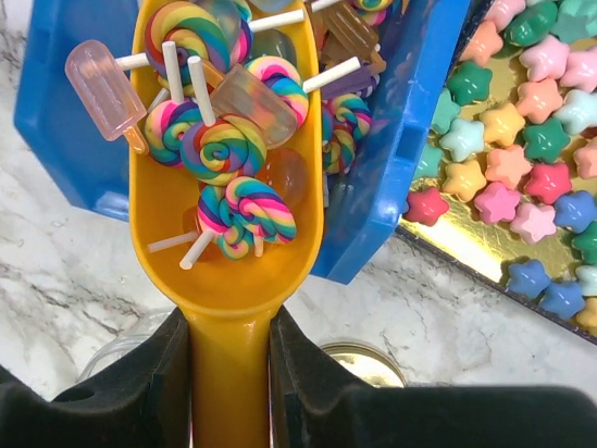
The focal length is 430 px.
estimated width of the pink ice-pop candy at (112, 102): 0.015 m.
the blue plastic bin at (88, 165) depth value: 0.208 m.
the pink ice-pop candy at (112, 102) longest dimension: 0.036 m.
